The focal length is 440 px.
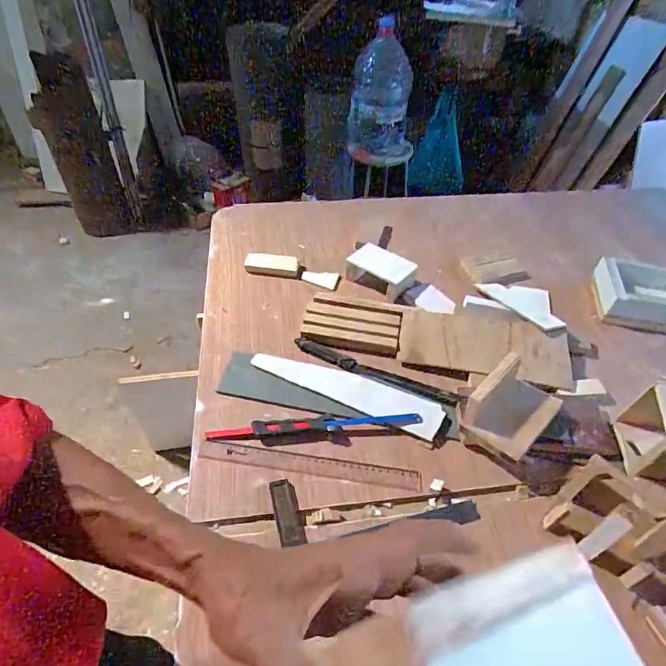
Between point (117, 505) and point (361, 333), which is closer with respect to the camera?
point (117, 505)

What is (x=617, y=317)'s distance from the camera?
0.822 meters

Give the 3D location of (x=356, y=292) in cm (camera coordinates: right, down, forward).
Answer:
(4.5, -7.9, 85.9)

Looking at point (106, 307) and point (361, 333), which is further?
point (106, 307)

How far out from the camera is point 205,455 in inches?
24.11

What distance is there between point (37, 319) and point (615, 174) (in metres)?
2.757

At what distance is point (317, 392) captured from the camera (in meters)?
0.684

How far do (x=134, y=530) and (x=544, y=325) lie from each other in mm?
680

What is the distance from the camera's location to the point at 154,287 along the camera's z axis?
6.424 ft

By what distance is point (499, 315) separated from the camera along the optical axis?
78.4 cm

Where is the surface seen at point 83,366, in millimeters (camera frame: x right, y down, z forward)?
(-1017, 136, 1796)

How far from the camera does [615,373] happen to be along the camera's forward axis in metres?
0.771

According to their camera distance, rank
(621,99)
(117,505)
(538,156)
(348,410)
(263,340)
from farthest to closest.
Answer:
1. (538,156)
2. (621,99)
3. (263,340)
4. (348,410)
5. (117,505)

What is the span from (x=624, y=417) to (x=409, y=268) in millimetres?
425

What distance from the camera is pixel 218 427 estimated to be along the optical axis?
0.649 metres

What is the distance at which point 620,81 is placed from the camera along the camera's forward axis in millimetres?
1876

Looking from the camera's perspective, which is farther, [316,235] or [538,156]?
[538,156]

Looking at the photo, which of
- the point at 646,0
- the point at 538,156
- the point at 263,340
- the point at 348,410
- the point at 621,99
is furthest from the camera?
the point at 538,156

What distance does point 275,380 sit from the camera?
0.705m

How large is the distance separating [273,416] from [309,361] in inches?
4.66

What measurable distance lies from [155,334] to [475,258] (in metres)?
1.360

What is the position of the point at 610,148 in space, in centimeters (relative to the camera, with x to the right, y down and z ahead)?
(129.2, -85.8, 209.7)

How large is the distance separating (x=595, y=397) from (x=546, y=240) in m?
0.448
